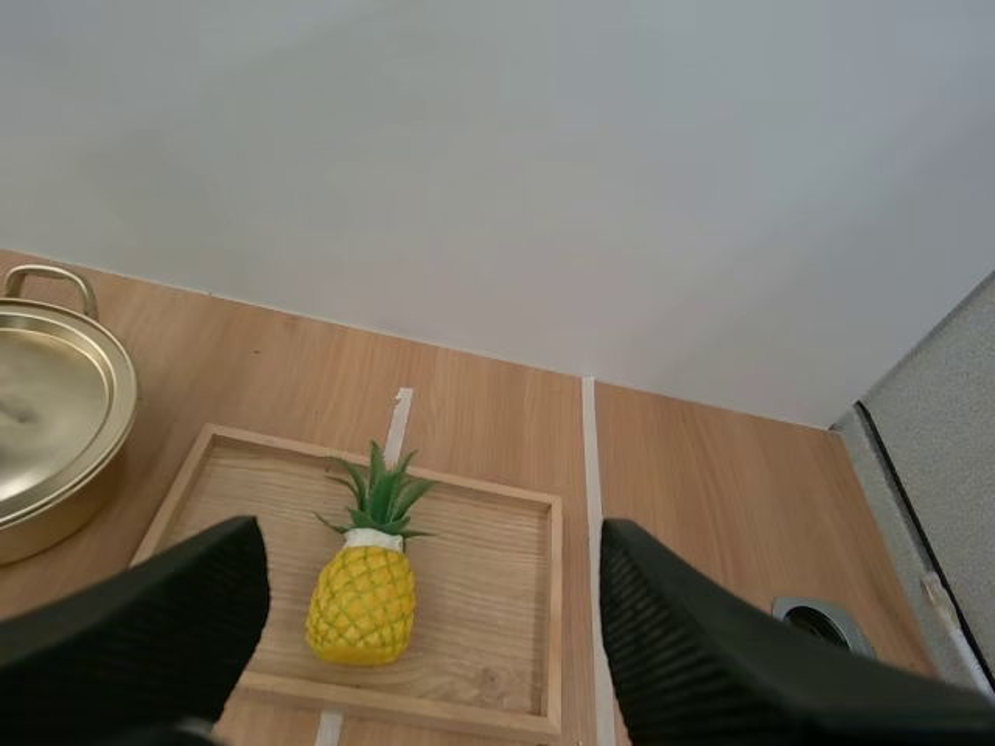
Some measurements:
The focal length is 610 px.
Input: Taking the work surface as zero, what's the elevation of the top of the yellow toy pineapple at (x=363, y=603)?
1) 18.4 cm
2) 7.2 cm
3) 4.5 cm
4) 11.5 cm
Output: 2) 7.2 cm
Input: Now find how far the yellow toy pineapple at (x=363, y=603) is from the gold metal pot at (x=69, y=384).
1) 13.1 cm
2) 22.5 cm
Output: 2) 22.5 cm
